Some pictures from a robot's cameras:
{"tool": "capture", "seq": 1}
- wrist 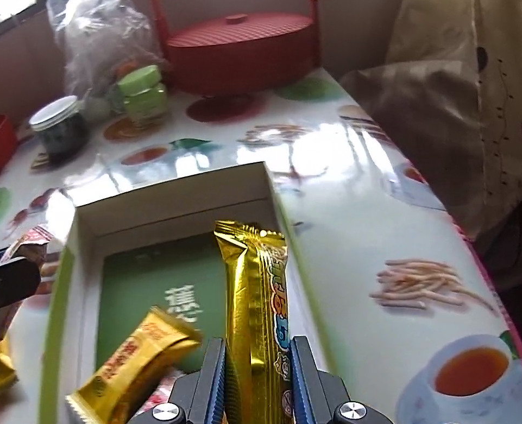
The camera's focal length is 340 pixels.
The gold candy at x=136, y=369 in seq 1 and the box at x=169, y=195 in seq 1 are 0.128 meters apart.
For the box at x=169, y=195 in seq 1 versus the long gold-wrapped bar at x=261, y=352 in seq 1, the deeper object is the box.
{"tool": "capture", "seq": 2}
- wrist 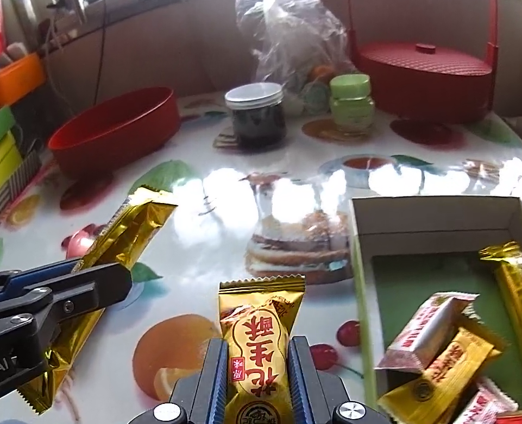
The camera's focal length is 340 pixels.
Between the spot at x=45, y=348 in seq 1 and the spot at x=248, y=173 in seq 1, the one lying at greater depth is the spot at x=248, y=173 in seq 1.
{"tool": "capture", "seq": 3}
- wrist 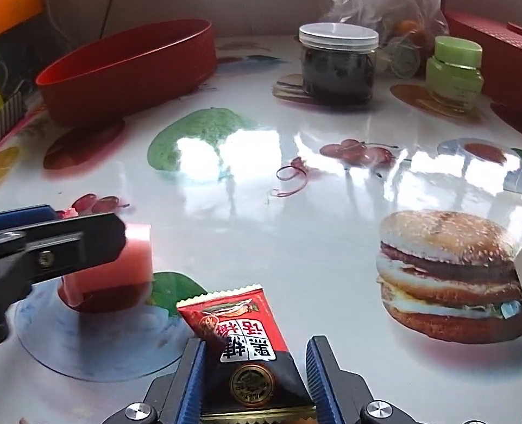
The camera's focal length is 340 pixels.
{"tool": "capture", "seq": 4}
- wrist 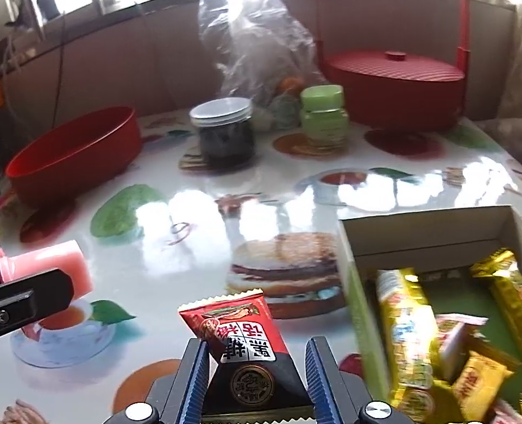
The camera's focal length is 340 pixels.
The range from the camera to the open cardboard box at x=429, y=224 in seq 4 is 0.217 meters.
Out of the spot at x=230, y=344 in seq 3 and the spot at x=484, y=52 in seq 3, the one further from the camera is the spot at x=484, y=52 in seq 3.
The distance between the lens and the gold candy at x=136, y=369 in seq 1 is 0.146 meters.
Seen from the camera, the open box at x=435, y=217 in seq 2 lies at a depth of 0.231 meters.
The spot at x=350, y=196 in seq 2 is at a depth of 0.296 meters.
